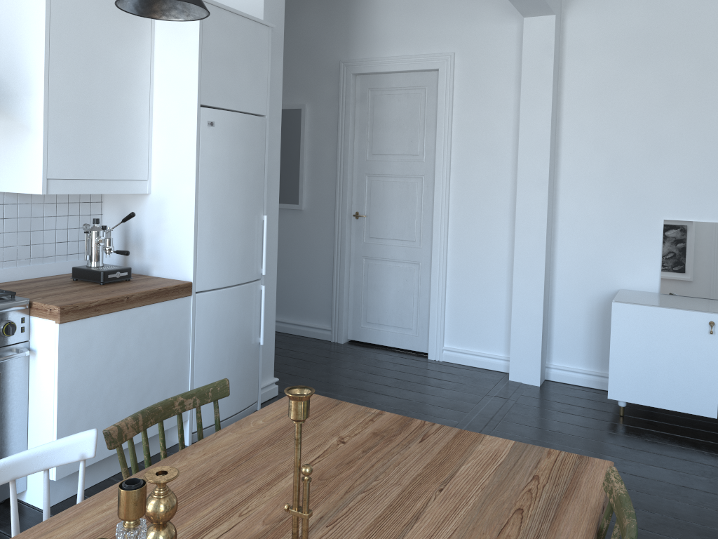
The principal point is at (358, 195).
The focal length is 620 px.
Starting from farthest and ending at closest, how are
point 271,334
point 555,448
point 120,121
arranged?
point 271,334, point 555,448, point 120,121

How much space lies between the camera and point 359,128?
5394mm

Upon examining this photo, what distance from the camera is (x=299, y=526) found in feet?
4.32

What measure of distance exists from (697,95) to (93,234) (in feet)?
12.6

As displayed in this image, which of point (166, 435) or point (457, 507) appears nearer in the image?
point (457, 507)

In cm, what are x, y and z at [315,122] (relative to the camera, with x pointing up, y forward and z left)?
(66, 554, 39)

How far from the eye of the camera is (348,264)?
543 cm

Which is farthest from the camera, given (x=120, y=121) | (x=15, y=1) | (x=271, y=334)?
(x=271, y=334)

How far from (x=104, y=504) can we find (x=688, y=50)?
4.27 metres

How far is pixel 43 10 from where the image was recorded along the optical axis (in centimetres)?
280

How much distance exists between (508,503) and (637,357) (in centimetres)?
275

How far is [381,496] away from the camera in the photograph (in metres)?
1.45

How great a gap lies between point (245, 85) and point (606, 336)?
305 cm

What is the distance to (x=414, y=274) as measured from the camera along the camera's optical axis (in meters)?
5.16

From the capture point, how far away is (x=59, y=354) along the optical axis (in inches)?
102

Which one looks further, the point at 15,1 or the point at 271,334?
the point at 271,334

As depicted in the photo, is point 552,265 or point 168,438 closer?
point 168,438

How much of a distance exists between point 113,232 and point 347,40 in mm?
2746

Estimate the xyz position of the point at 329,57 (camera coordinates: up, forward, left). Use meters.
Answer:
(1.23, 5.46, 0.26)

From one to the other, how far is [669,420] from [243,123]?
3198 mm

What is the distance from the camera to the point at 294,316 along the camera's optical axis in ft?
18.6

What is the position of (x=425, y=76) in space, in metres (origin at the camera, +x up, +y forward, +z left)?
(0.99, 5.10, -0.55)

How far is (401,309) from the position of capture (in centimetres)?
522
